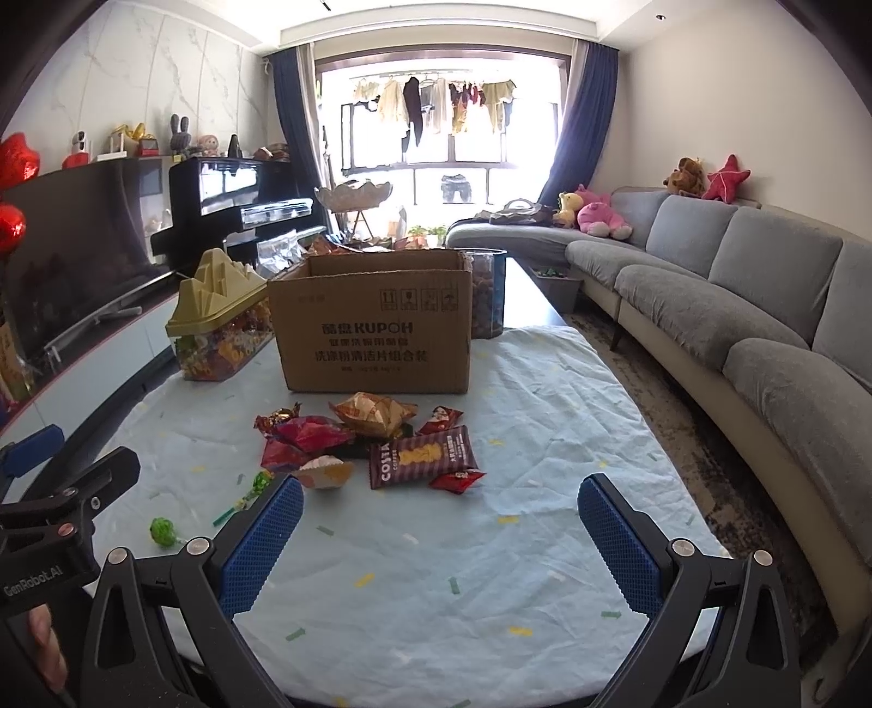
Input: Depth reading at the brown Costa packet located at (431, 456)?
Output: 28.5 cm from the camera.
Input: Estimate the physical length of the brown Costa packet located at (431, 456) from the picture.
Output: Estimated 9.4 cm.
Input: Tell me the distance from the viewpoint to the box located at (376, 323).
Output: The depth is 35.9 cm.
